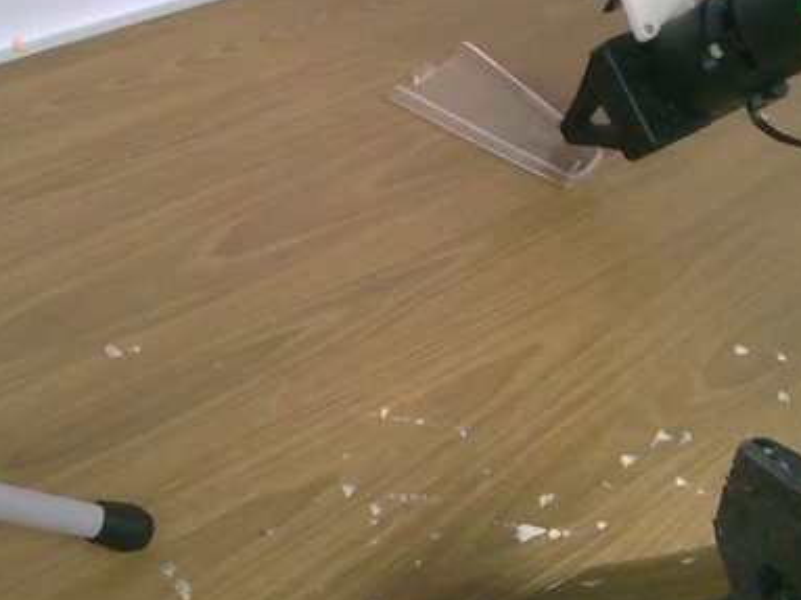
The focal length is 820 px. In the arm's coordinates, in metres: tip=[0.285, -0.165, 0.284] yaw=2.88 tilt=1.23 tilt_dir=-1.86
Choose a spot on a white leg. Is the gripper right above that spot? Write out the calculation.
White leg: pixel (132, 525)
Going straight down, the gripper lands: below the picture
Offset right in the picture ≈ -0.060 m
Offset up in the picture ≈ 0.103 m
Picture right, in the arm's axes = (cos(yaw), sin(yaw)) = (cos(2.88), sin(2.88)) = (-0.966, 0.259)
Picture up, in the arm's axes = (-sin(yaw), cos(yaw)) = (-0.259, -0.966)
Move = offset right × picture right + offset up × picture up = -0.060 × (-0.966, 0.259) + 0.103 × (-0.259, -0.966) = (0.031, -0.115) m
Target = tip + move = (0.285, -0.165) + (0.031, -0.115) = (0.316, -0.280) m
Distance to move = √(0.031² + (-0.115)²) = 0.119 m
Lined up (within 0.02 m)? 0.119 ≥ 0.02, so no
